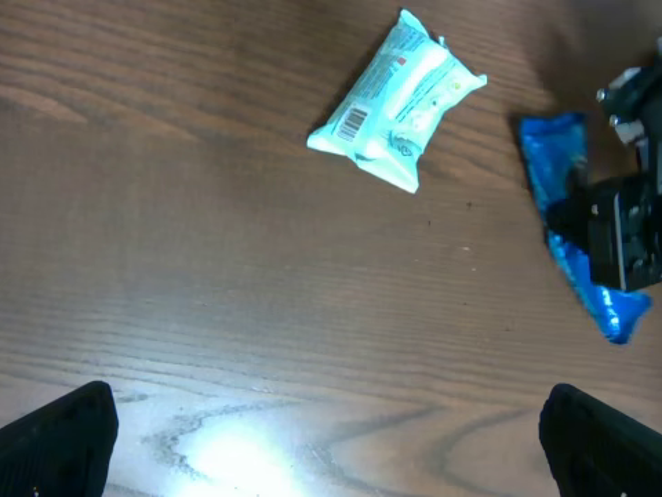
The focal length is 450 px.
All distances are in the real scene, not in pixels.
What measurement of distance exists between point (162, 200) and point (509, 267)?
27.6 centimetres

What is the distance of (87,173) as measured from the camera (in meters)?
0.301

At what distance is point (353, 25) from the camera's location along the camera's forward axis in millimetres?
343

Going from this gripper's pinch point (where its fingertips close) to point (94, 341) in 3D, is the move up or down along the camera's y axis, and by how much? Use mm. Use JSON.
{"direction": "down", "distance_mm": 29}

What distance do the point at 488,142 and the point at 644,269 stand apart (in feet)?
0.496

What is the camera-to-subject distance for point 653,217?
0.267m

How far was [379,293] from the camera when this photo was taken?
346mm

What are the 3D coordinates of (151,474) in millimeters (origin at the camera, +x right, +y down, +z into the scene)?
(-125, 157, 308)

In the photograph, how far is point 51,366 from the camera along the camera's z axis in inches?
11.61

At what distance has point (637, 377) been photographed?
0.397 metres

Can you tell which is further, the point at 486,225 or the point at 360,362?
the point at 486,225

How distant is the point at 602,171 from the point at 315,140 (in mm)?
258

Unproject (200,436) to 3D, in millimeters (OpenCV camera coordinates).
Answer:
(-93, 134, 315)

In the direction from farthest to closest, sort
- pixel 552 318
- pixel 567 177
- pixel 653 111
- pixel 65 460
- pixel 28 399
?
pixel 552 318, pixel 567 177, pixel 28 399, pixel 653 111, pixel 65 460

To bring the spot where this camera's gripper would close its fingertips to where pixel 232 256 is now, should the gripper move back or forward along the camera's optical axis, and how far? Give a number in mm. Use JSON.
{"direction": "forward", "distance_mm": 227}

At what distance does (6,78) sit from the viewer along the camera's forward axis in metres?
0.291

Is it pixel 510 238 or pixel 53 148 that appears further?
pixel 510 238

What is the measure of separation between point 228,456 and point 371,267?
173 mm

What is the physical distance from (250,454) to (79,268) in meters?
0.178

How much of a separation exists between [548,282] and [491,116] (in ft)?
0.481

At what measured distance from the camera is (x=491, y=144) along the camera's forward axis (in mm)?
368

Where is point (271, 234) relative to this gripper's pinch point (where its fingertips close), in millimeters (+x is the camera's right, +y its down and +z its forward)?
(-42, -45, 233)

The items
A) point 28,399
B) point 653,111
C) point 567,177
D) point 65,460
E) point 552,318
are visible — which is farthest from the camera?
point 552,318

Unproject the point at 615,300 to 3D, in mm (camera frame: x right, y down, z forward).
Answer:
(223, 40, 349)

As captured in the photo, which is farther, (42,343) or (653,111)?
(42,343)

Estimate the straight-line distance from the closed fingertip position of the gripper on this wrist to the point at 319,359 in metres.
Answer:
0.245

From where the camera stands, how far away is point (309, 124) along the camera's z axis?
1.099 feet
